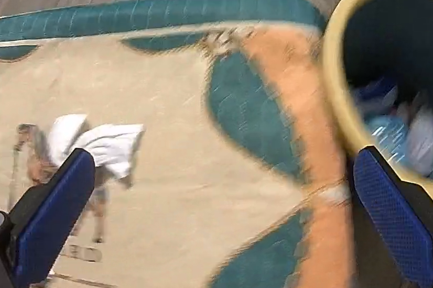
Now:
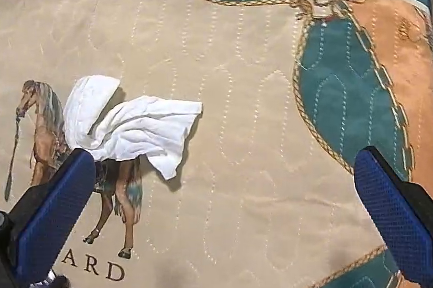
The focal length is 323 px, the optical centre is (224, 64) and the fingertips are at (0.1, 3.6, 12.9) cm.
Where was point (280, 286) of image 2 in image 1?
[210, 253]
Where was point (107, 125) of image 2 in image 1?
[78, 146]
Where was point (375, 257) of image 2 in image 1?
[283, 224]
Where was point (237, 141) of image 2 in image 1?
[169, 148]
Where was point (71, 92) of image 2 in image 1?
[51, 128]
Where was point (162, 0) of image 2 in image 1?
[110, 57]
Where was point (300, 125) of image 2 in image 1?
[210, 132]
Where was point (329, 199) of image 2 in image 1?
[238, 182]
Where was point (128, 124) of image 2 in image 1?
[93, 143]
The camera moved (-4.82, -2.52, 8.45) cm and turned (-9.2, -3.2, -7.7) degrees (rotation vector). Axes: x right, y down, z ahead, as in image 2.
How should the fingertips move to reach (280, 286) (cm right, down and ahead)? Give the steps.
In image 1: (210, 253)
Lens distortion: too large to triangulate
Depth ≈ 15.9 cm
Right of the camera ≈ 3.4 cm
Down from the camera ≈ 13.4 cm
Offset = (right, down, depth) − fingertips = (3.4, 13.4, 15.9) − (0.1, 3.6, 12.9) = (3.3, 9.8, 3.0) cm
If I closed now, would that point be between the fingertips? no
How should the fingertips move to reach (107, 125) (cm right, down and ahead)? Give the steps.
In image 1: (78, 146)
Lens distortion: too large to triangulate
Depth ≈ 19.1 cm
Right of the camera ≈ -7.4 cm
Down from the camera ≈ 3.9 cm
Offset = (right, down, depth) − fingertips = (-7.4, 3.9, 19.1) − (0.1, 3.6, 12.9) = (-7.5, 0.3, 6.2) cm
If I closed now, would that point be between the fingertips? no
